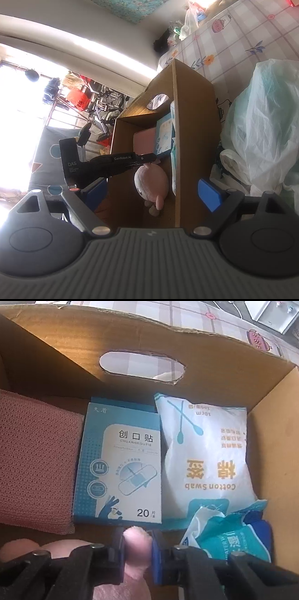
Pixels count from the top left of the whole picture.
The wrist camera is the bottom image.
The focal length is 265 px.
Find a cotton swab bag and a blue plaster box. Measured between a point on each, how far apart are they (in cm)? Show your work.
Cotton swab bag: at (205, 458), depth ≈ 23.0 cm
Blue plaster box: at (121, 465), depth ≈ 21.9 cm
Gap in the image plane ≈ 7.4 cm
Depth gap = 23.0 - 21.9 = 1.1 cm
Distance = √(gap in the image plane² + depth gap²) = √(7.4² + 1.1²) = 7.5 cm
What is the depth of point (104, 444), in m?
0.224
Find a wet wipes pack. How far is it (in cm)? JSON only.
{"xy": [233, 536], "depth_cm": 19.9}
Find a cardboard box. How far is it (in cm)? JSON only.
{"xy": [293, 458], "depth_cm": 20.3}
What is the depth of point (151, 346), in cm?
20.4
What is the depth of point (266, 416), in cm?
24.3
